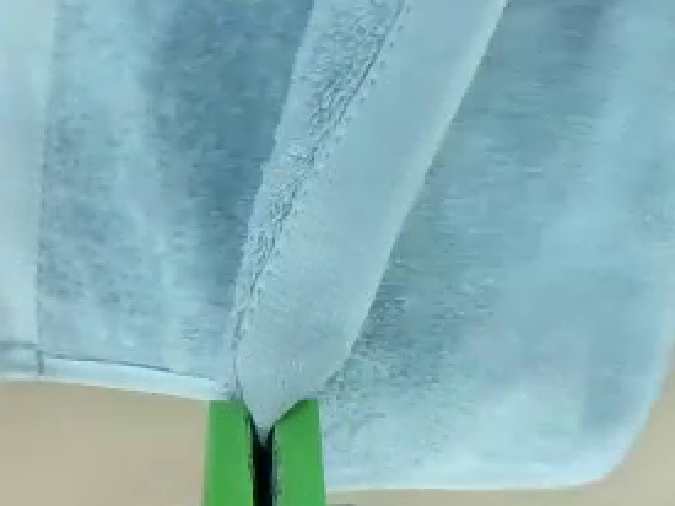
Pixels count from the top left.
In this image, the depth of pixel (x=636, y=173) is roughly 21.6 centimeters.
The distance of pixel (x=138, y=413) from pixel (x=200, y=237) is about 5.5 centimeters.
The estimated depth of pixel (x=138, y=413) from the camera is 23.7 centimeters.
In camera coordinates, pixel (x=200, y=237) has a depth of 21.9 centimeters.
Pixel (x=18, y=372) appears at a camera distance of 22.8 centimeters.
The distance between the lens and pixel (x=430, y=440) is 23.5 centimeters.
